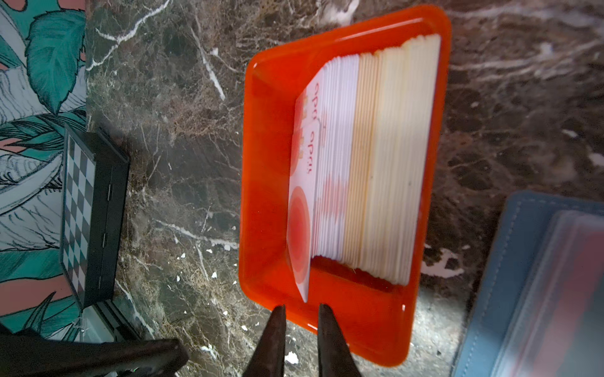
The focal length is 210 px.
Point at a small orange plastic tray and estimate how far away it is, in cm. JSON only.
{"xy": [286, 73], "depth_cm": 11.8}
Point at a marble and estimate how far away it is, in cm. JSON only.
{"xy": [170, 51], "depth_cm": 22.8}
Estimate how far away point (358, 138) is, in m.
0.089
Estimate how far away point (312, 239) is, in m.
0.104
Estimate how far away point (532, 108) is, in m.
0.090
